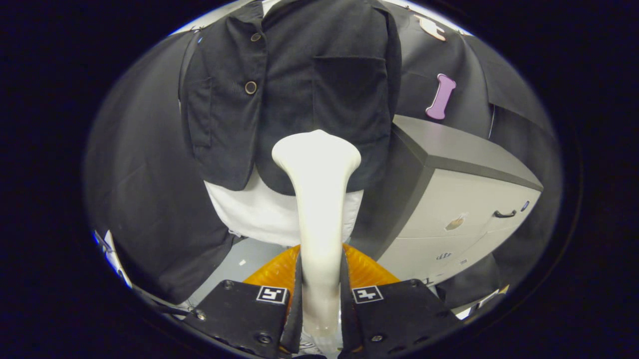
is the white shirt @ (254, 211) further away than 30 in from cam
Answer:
nope
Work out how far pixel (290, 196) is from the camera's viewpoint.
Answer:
Estimated at 0.264 m.
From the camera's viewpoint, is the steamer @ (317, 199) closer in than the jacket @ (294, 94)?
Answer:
yep
